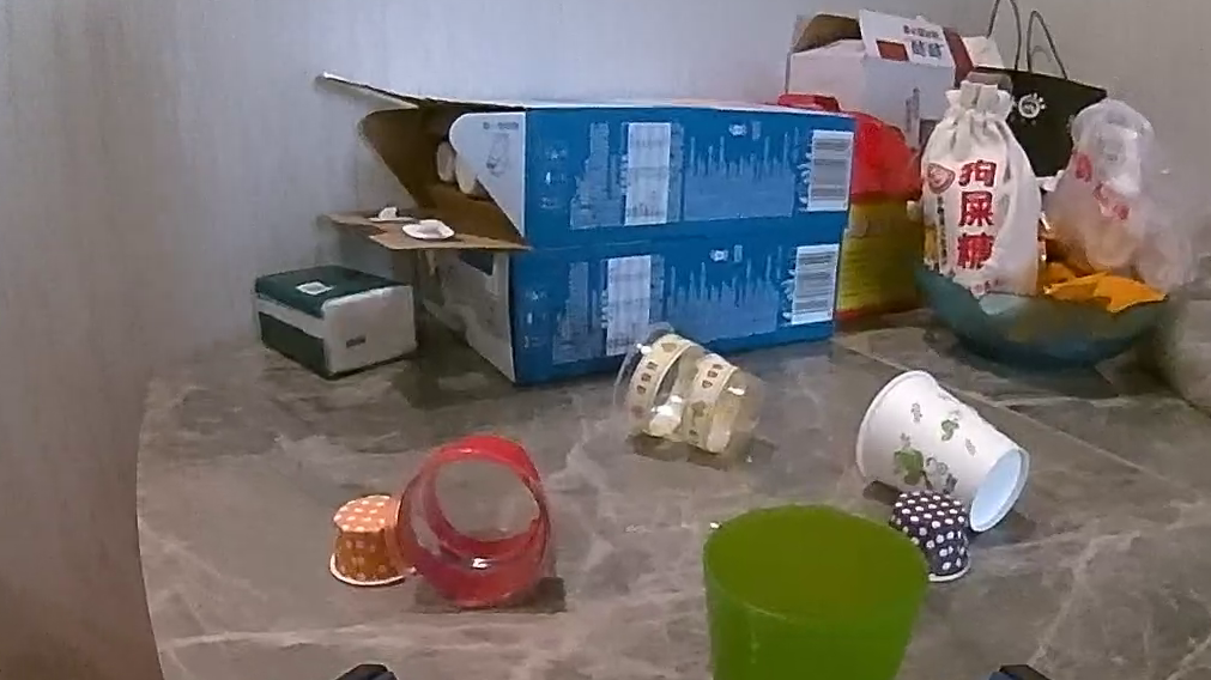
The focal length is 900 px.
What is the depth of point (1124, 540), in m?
0.457
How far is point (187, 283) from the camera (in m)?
0.682
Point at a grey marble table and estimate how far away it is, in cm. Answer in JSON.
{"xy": [1112, 614], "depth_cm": 39.2}
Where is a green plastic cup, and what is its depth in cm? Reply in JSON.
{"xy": [806, 650], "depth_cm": 25.9}
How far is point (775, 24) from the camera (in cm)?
92.9
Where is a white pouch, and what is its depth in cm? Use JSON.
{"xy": [979, 199], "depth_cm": 67.5}
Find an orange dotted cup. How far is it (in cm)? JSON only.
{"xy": [365, 539], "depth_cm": 39.2}
